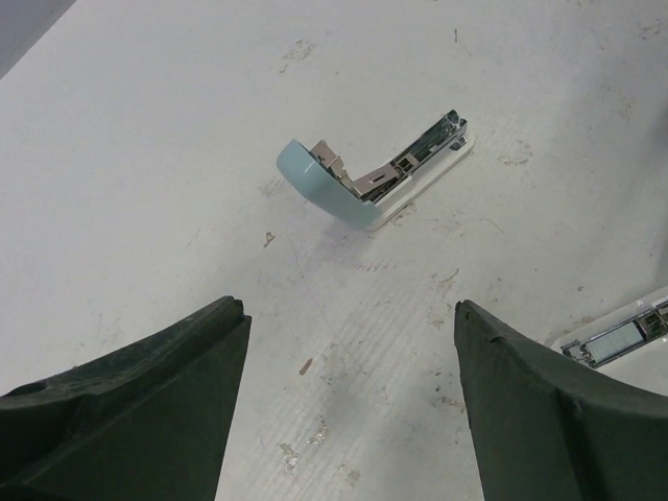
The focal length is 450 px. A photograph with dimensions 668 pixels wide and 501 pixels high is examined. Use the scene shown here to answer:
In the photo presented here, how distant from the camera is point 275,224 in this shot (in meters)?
0.325

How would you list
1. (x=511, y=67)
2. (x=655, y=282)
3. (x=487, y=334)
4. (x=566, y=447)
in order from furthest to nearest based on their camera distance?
1. (x=511, y=67)
2. (x=655, y=282)
3. (x=487, y=334)
4. (x=566, y=447)

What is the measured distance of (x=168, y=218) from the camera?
0.338 m

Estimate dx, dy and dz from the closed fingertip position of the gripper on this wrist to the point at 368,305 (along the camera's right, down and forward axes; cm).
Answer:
(1.9, 1.8, 15.0)

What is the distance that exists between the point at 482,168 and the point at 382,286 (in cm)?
11.2

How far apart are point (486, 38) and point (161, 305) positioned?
31.6cm

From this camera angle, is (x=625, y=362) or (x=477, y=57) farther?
(x=477, y=57)

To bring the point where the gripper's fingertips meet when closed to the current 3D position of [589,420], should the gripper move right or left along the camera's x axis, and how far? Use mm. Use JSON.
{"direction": "right", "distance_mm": 29}

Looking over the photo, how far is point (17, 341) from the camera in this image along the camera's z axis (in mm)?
326

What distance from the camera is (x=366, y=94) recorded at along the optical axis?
1.139 ft

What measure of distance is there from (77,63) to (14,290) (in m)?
0.195

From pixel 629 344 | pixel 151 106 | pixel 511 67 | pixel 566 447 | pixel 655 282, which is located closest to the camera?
pixel 566 447

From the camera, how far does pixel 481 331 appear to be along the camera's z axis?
0.363 ft

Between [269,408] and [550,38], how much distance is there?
34.2cm

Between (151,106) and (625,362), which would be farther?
(151,106)

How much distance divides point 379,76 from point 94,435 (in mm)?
333

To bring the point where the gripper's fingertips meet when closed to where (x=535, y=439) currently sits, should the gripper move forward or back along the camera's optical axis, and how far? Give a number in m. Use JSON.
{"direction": "back", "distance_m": 0.075}

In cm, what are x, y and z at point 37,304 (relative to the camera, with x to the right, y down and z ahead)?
(-21.1, 3.8, 33.2)

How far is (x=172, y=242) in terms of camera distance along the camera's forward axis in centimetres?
33.2

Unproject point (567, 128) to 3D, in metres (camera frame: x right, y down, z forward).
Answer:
(0.169, -0.088, 0.317)

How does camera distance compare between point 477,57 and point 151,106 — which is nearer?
point 477,57

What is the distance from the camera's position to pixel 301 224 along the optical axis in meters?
0.323

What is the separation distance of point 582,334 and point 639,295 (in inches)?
2.04

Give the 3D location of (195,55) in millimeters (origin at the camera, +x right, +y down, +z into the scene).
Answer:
(-113, -160, 379)

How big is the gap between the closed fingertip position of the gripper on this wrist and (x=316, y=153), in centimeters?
9.4

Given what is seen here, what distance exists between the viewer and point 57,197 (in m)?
0.356

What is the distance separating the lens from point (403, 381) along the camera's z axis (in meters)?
0.282
